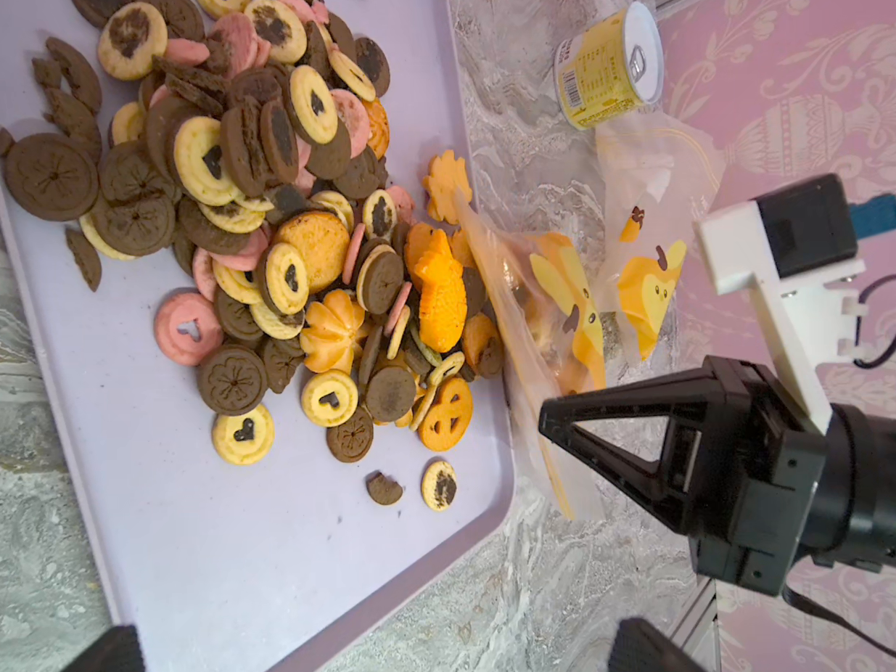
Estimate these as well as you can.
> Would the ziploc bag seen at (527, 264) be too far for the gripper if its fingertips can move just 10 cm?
Yes.
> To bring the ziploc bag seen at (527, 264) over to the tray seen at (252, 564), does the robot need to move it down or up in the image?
Down.
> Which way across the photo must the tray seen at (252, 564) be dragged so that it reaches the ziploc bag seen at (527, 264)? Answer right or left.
Right.
